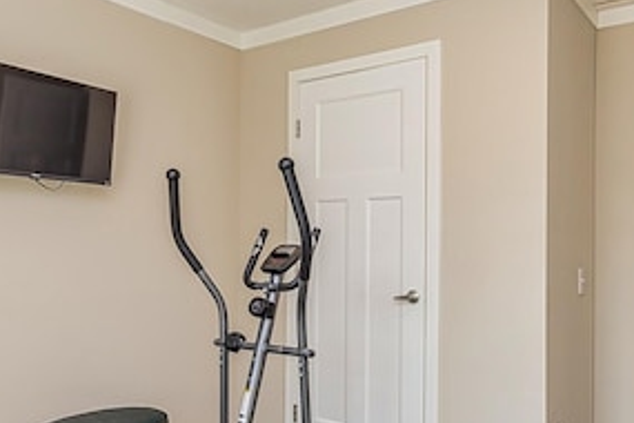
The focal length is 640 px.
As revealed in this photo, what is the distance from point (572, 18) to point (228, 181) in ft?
6.41

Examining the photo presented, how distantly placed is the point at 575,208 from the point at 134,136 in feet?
7.05

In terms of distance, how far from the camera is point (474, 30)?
9.62 ft

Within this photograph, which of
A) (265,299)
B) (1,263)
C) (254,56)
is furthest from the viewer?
(254,56)

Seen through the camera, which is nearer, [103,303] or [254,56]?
[103,303]

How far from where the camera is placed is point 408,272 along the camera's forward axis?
3.10 m

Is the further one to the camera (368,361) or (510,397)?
(368,361)

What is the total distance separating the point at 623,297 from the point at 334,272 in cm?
148

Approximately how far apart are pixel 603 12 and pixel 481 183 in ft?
4.07

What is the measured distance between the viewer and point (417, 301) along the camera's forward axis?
10.00ft

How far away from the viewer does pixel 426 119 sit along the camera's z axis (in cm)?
308

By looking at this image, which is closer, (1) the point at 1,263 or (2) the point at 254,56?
(1) the point at 1,263

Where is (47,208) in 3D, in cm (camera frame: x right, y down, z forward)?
(-117, -1, 277)

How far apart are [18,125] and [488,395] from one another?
2.26m

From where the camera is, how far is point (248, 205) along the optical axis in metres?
3.72

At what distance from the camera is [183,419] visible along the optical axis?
10.9 feet

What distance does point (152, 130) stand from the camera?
326 centimetres

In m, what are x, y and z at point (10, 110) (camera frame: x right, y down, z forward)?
(-1.19, -0.38, 2.49)

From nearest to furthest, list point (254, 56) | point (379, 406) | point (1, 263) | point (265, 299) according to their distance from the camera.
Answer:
point (265, 299)
point (1, 263)
point (379, 406)
point (254, 56)

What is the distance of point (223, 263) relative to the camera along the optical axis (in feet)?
12.0

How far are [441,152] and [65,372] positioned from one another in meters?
1.98

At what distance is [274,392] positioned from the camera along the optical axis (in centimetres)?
359

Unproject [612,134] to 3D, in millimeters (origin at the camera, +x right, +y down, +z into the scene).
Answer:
(1508, -379, 3310)
